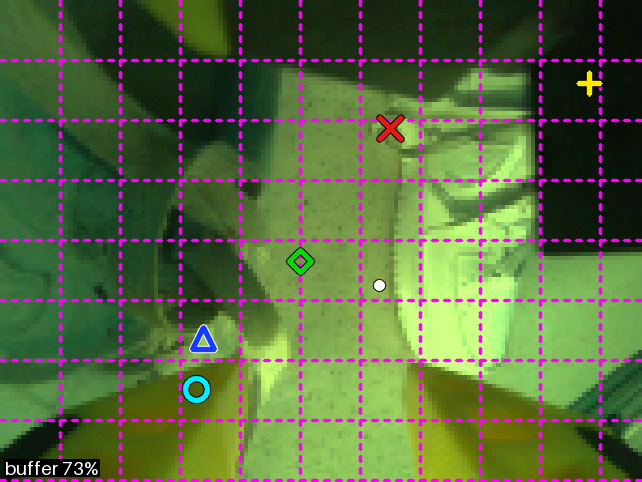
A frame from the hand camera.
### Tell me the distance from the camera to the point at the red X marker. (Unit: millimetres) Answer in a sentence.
The camera's distance to the point at the red X marker comes out to 265 millimeters.

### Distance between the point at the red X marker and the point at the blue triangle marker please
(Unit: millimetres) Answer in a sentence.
The point at the red X marker and the point at the blue triangle marker sit about 208 millimeters from each other.

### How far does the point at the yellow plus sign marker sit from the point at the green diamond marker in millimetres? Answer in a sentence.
distance from the point at the green diamond marker to the point at the yellow plus sign marker is roughly 190 millimeters

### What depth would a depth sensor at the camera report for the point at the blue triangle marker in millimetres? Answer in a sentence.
In camera coordinates, the point at the blue triangle marker has a depth of 101 millimeters.

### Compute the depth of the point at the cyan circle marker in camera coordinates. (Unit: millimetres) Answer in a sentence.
As far as I can tell, the point at the cyan circle marker is 76 millimeters from the camera.

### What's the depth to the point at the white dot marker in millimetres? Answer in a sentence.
The point at the white dot marker has a depth from the camera of 267 millimeters.

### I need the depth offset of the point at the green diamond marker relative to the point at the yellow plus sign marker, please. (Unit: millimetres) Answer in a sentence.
How much farther the point at the green diamond marker is than the point at the yellow plus sign marker from the camera: 181 millimeters.

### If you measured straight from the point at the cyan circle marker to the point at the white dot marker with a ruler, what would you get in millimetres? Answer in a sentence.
The segment joining the point at the cyan circle marker and the point at the white dot marker has a length of 202 millimeters.

